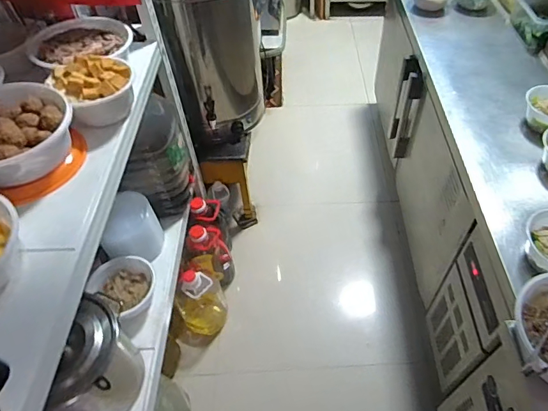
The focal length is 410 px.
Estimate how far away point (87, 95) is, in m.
0.86
